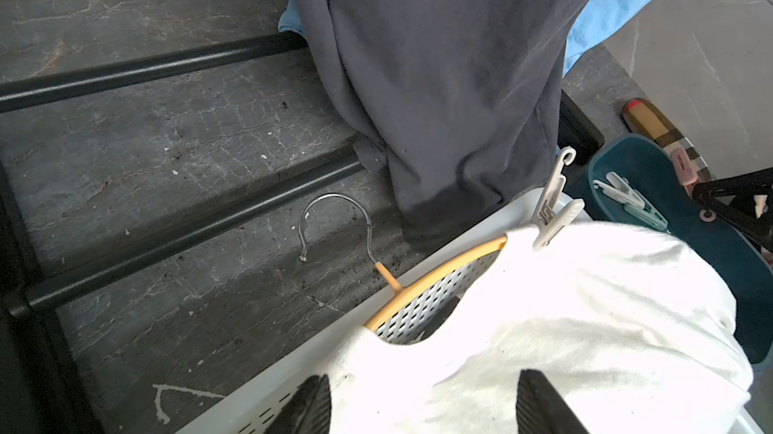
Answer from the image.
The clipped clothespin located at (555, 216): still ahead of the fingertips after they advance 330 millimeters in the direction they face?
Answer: no
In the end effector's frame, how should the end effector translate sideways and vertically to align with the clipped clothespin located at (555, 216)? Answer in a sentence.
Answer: Go 89 millimeters to the right and 41 millimeters down.
